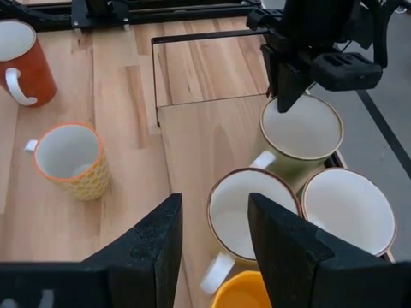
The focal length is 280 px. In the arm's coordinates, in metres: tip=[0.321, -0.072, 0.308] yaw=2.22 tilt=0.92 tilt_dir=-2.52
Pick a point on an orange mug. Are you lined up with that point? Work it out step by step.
Orange mug: pixel (250, 293)
Going straight down, the gripper lands at: (190, 288)
Error right in the picture ≈ 0.069 m
Error up in the picture ≈ -0.007 m
Picture right, in the arm's axes = (cos(yaw), sin(yaw)) = (cos(2.22), sin(2.22)) = (-0.605, 0.797)
Picture up, in the arm's axes = (-sin(yaw), cos(yaw)) = (-0.797, -0.605)
Move = error right × picture right + error up × picture up = 0.069 × (-0.605, 0.797) + (-0.007) × (-0.797, -0.605) = (-0.036, 0.059) m
Target = tip + move = (0.321, -0.072) + (-0.036, 0.059) = (0.285, -0.013) m
Length of the move = √((-0.036)² + 0.059²) = 0.069 m
Lined up (within 0.02 m)? 0.069 ≥ 0.02, so no
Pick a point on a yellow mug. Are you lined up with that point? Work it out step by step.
Yellow mug: pixel (230, 210)
Going straight down, the gripper lands at: (190, 288)
Error right in the picture ≈ 0.034 m
Error up in the picture ≈ 0.058 m
Picture right, in the arm's axes = (cos(yaw), sin(yaw)) = (cos(2.22), sin(2.22)) = (-0.605, 0.797)
Picture up, in the arm's axes = (-sin(yaw), cos(yaw)) = (-0.797, -0.605)
Move = error right × picture right + error up × picture up = 0.034 × (-0.605, 0.797) + 0.058 × (-0.797, -0.605) = (-0.067, -0.008) m
Target = tip + move = (0.321, -0.072) + (-0.067, -0.008) = (0.254, -0.080) m
Length of the move = √((-0.067)² + (-0.008)²) = 0.067 m
Lined up (within 0.02 m)? 0.067 ≥ 0.02, so no
